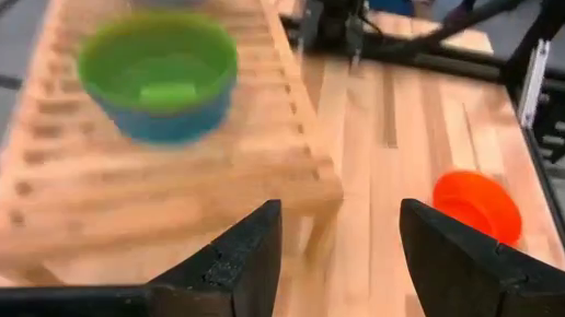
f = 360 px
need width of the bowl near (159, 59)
111 millimeters
